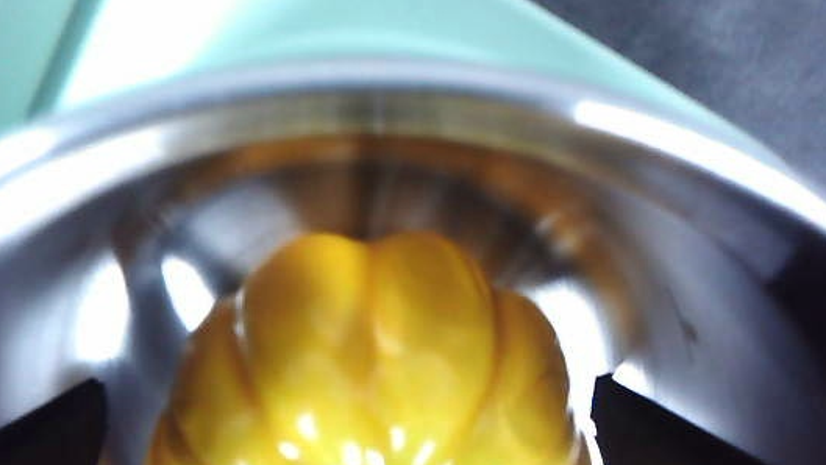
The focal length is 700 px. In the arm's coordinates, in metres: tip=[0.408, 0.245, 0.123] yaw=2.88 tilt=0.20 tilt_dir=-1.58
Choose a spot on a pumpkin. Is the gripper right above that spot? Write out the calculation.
Pumpkin: at (375, 445)
Where the gripper would land: (353, 400)
Gap right in the image: about 0.004 m
Gap up in the image: about 0.004 m
Image right, in the arm's axes = (cos(yaw), sin(yaw)) = (cos(2.88), sin(2.88)) = (-0.966, 0.259)
Image up, in the arm's axes = (-sin(yaw), cos(yaw)) = (-0.259, -0.966)
Move = gap right * image right + gap up * image up = 0.004 * (-0.966, 0.259) + 0.004 * (-0.259, -0.966) = (-0.005, -0.003) m
New position = tip + move = (0.408, 0.245) + (-0.005, -0.003) = (0.403, 0.242) m
Length of the move = sqrt((-0.005)^2 + (-0.003)^2) = 0.006 m
Lined up (within 0.02 m)? 0.006 < 0.02, so yes
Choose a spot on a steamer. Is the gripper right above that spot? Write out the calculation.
Steamer: at (352, 158)
Where the gripper would land: (353, 400)
Gap right in the image: about -0.003 m
Gap up in the image: about 0.039 m
Image right, in the arm's axes = (cos(yaw), sin(yaw)) = (cos(2.88), sin(2.88)) = (-0.966, 0.259)
Image up, in the arm's axes = (-sin(yaw), cos(yaw)) = (-0.259, -0.966)
Move = gap right * image right + gap up * image up = -0.003 * (-0.966, 0.259) + 0.039 * (-0.259, -0.966) = (-0.007, -0.038) m
New position = tip + move = (0.408, 0.245) + (-0.007, -0.038) = (0.401, 0.207) m
Length of the move = sqrt((-0.007)^2 + (-0.038)^2) = 0.039 m
Lined up (within 0.02 m)? 0.039 >= 0.02, so no
